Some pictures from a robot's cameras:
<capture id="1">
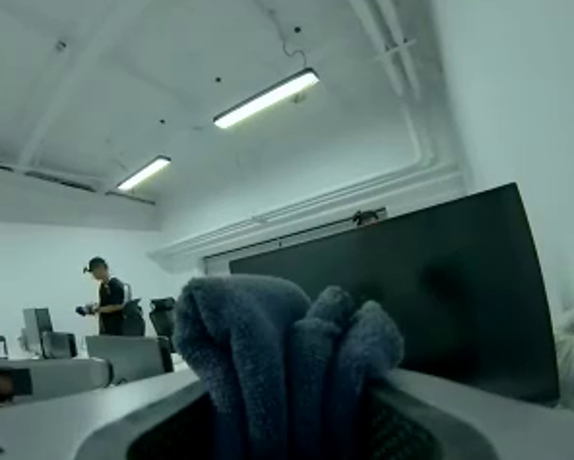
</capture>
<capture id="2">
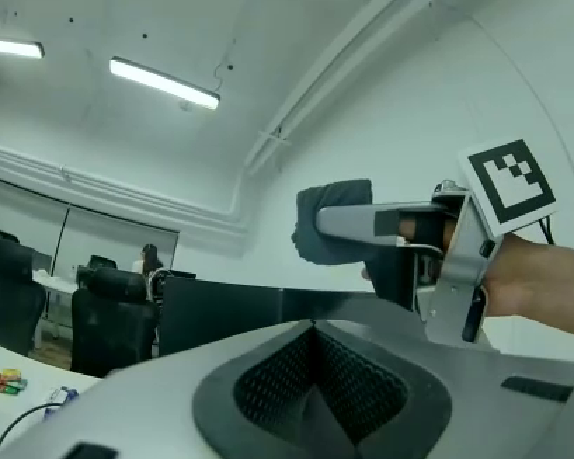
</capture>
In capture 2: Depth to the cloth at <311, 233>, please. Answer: 0.19 m
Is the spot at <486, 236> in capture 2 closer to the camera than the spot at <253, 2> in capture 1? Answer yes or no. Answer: Yes
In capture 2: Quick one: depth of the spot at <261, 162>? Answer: 2.90 m
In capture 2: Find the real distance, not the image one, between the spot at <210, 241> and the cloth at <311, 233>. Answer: 3.27 m
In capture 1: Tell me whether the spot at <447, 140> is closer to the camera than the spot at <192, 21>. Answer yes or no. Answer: No
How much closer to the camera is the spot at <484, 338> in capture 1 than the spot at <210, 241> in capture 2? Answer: 2.81 m
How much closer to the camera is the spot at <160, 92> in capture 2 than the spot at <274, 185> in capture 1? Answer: 1.94 m
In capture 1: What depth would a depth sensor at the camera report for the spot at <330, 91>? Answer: 3.52 m
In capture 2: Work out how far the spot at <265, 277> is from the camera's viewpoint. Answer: 2.52 m
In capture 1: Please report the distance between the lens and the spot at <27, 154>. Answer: 3.36 m
